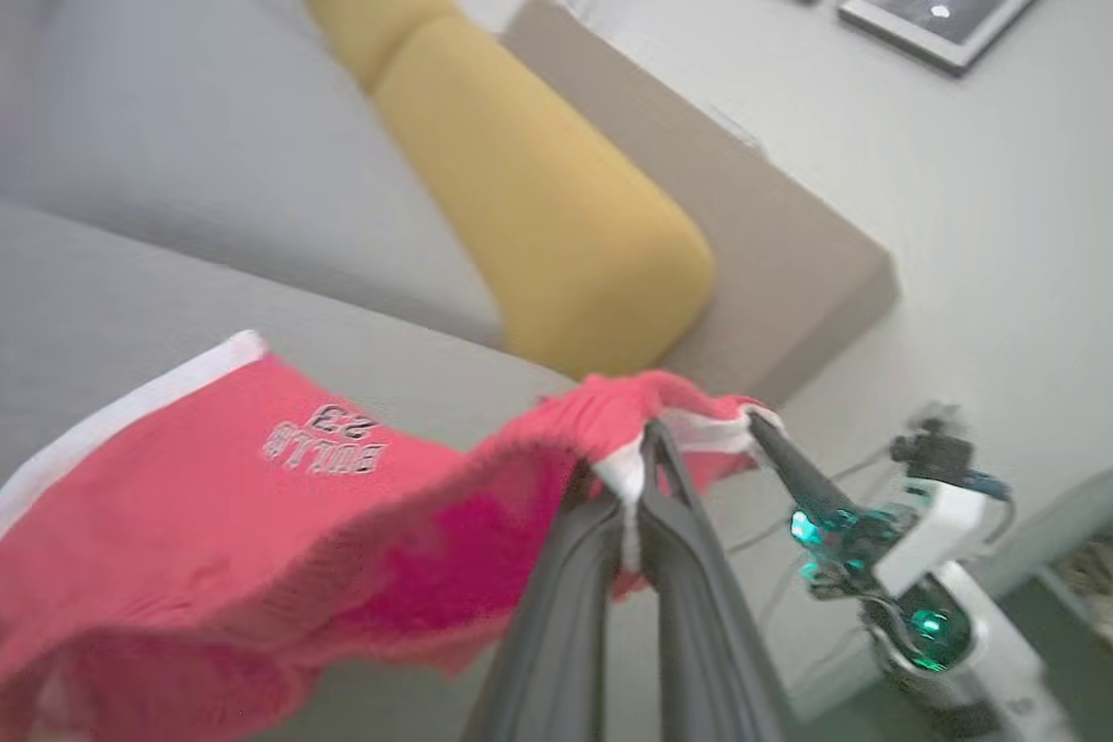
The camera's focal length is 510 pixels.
> In image coordinates, is the yellow cushion at (586, 248) located right or left of the garment at (234, 539)?
right
> For the yellow cushion at (586, 248), the stationary target, which direction must the broad grey fabric seat cushion at (201, 142) be moved horizontally in the image?
right
> Measured from the broad grey fabric seat cushion at (201, 142), is the garment at (234, 539) up or down in the camera frame?
down
> To reach the yellow cushion at (586, 248), which is stationary, would the garment at (234, 539) move closer to the camera or farther from the camera?
farther
> If someone dragged the broad grey fabric seat cushion at (201, 142) to the garment at (234, 539), would that drag bring the object closer to the camera or farther from it?
closer
> relative to the garment at (234, 539), is the yellow cushion at (586, 248) down or up in the photo
up
> Would the yellow cushion at (586, 248) turn out narrow enough for fingers spreading to 0.1m? (yes/no)
no
